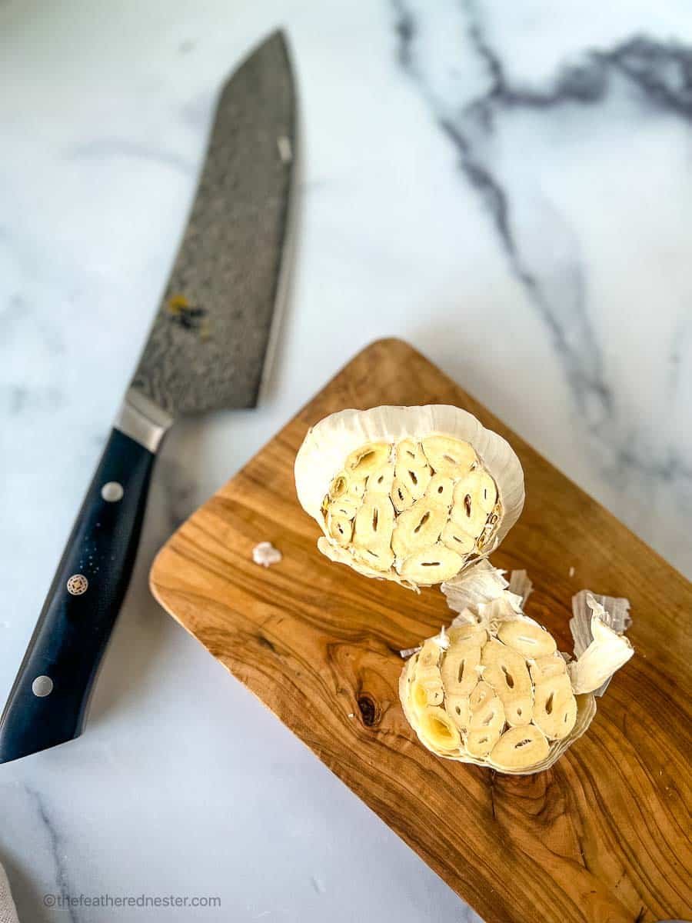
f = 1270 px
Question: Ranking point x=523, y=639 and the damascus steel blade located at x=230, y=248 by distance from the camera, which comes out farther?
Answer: The damascus steel blade located at x=230, y=248.

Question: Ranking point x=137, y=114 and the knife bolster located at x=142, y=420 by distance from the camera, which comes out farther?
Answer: Point x=137, y=114.

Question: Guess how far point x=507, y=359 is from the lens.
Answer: ~51.0 cm.

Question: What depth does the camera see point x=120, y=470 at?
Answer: ~46.2 cm.

